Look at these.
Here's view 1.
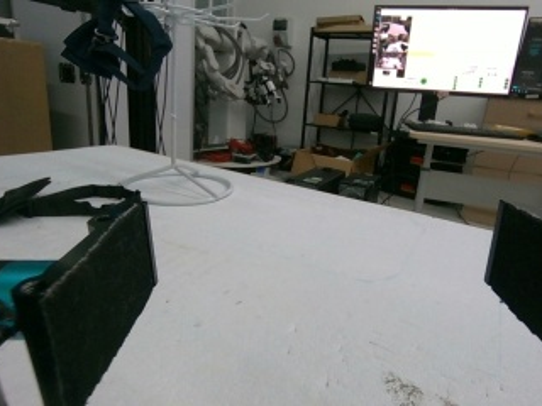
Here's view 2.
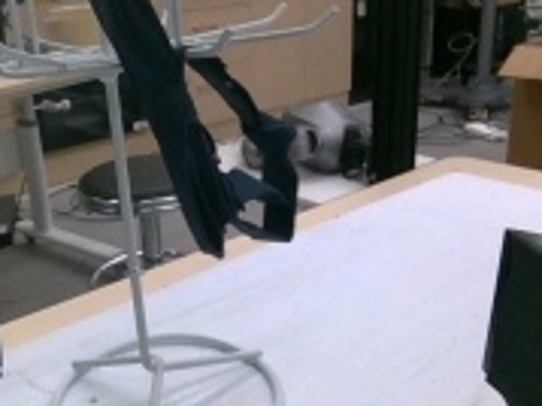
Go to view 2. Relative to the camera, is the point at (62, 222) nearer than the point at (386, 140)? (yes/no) no
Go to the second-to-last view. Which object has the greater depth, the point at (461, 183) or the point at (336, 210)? the point at (461, 183)
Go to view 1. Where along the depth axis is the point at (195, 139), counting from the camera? roughly 297.5 cm
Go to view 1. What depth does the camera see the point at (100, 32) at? roughly 39.6 cm
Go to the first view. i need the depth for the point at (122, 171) roughly 52.9 cm
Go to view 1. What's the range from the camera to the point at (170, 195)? roughly 44.2 cm
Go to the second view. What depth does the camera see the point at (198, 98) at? roughly 315.1 cm
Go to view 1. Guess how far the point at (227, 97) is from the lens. roughly 292.7 cm
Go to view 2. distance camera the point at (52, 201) roughly 256.7 cm
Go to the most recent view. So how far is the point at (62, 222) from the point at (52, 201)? roughly 27.7 cm
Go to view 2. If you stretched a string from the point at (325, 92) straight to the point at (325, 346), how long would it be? roughly 336.0 cm
